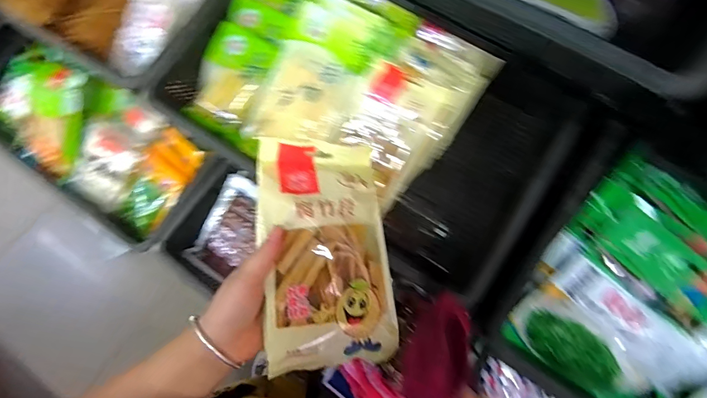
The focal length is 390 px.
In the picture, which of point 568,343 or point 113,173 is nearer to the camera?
point 568,343

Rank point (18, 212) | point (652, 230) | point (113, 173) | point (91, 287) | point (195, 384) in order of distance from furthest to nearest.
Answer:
point (91, 287) > point (18, 212) > point (113, 173) > point (652, 230) > point (195, 384)

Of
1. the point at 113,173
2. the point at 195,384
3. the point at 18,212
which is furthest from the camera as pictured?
the point at 18,212

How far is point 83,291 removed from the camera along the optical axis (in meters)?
1.851

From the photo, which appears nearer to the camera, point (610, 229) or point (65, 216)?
point (610, 229)

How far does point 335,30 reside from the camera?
0.612 meters

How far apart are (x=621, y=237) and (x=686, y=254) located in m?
0.076

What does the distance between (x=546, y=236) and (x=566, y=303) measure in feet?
0.284

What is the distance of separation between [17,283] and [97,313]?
0.359 meters

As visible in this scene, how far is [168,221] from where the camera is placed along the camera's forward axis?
79.3 cm

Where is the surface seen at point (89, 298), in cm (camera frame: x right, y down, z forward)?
(-126.9, 47.7, 186.4)

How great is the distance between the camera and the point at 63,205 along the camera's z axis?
1.695 meters

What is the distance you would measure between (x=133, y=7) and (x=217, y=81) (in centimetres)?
20.2

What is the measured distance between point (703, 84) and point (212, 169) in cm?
75.1

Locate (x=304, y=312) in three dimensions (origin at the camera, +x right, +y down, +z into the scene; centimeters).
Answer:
(-4.2, 9.9, 33.7)

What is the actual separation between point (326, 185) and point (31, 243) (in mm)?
1891

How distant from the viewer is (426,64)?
21.39 inches

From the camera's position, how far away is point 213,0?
2.087ft

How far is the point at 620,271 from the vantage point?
1.513 ft

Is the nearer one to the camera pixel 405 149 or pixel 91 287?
pixel 405 149

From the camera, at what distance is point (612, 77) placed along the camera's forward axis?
0.405 meters

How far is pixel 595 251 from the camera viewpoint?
47.9 cm

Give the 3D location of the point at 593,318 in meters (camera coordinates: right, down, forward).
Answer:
(0.296, 0.147, 0.474)
